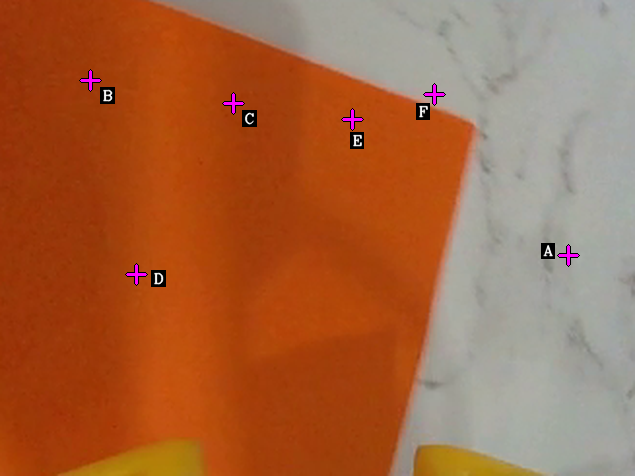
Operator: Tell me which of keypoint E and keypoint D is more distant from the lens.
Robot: Farther: keypoint E
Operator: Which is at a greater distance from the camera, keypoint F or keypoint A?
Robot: Keypoint A is further.
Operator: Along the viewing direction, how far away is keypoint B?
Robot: That's 3.6 in.
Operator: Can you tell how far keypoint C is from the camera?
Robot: Maybe 4.2 in.
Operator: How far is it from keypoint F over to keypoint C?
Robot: approx 1.9 in
